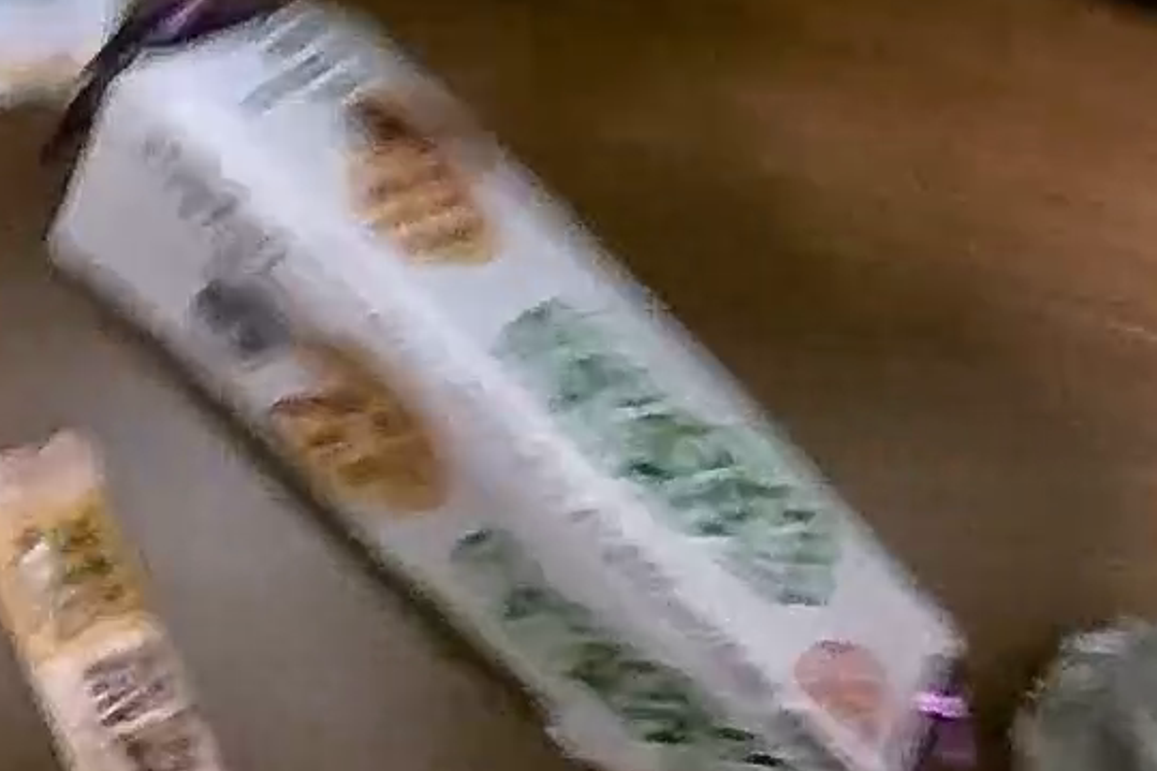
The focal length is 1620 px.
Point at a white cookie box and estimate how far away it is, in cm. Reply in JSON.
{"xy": [280, 198], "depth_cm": 25.4}
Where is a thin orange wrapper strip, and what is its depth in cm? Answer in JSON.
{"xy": [65, 585], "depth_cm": 29.0}
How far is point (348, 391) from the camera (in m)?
0.266
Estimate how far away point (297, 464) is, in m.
0.301
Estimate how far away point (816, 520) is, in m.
0.269
